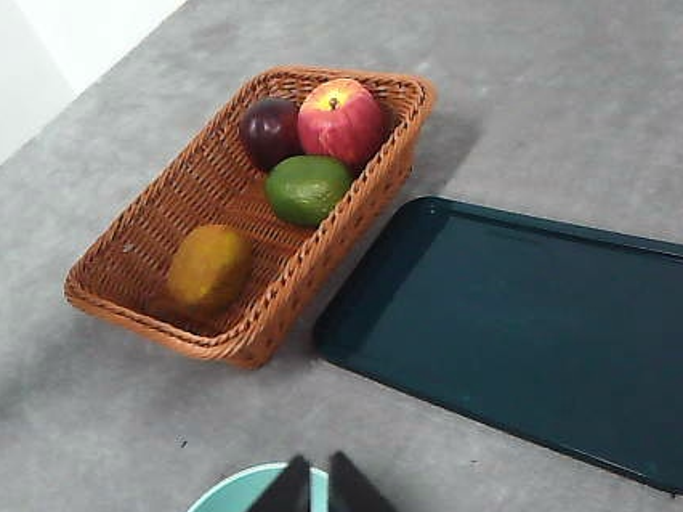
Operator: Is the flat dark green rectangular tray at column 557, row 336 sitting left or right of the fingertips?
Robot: Right
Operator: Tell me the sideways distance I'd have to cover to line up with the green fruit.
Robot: Left: 0.006 m
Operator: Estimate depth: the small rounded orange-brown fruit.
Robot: Around 0.526 m
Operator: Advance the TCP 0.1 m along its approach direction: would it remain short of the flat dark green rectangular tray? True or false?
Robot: True
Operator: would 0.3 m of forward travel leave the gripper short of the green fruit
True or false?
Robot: True
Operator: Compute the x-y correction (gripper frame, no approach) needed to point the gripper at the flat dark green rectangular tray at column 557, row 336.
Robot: Right: 0.150 m and down: 0.110 m
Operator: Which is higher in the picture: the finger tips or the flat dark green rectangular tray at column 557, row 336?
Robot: The flat dark green rectangular tray at column 557, row 336
